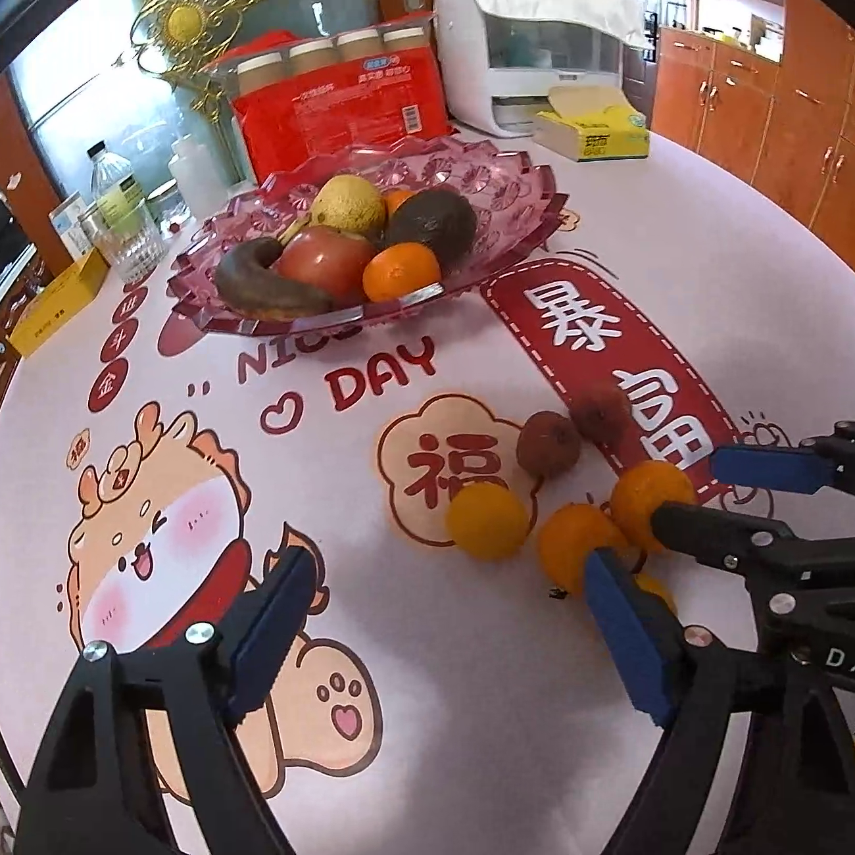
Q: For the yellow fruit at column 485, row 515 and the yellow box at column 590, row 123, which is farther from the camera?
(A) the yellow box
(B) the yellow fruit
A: A
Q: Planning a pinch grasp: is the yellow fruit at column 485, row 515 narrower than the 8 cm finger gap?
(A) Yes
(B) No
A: A
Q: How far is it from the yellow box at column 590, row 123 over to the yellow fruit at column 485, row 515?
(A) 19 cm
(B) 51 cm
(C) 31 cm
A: B
